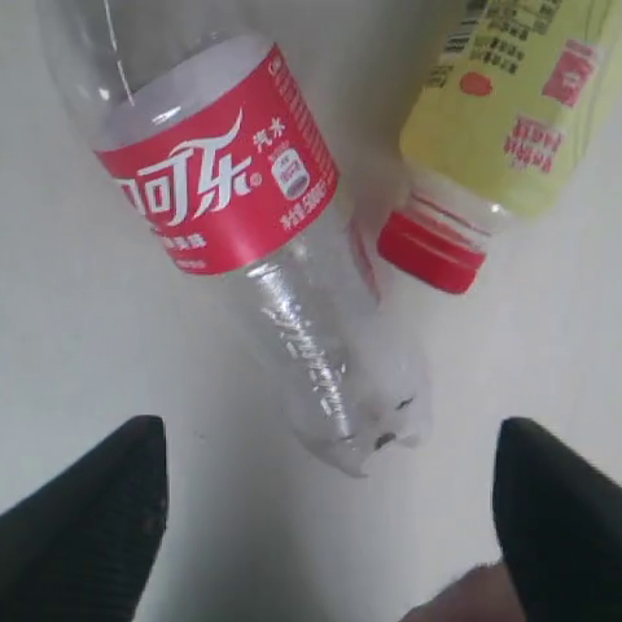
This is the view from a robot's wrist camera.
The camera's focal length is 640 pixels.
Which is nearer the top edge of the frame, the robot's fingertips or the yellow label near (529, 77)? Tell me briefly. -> The yellow label near (529, 77) is closer to the top edge than the robot's fingertips.
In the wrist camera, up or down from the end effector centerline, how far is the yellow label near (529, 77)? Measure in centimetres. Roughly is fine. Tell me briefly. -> Jog 6 cm up.
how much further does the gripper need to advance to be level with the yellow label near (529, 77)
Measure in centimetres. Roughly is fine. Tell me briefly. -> 12 cm forward.
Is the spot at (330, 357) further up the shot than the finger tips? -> Yes.
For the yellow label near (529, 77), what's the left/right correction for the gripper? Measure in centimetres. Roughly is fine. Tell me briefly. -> My estimate is 6 cm right.
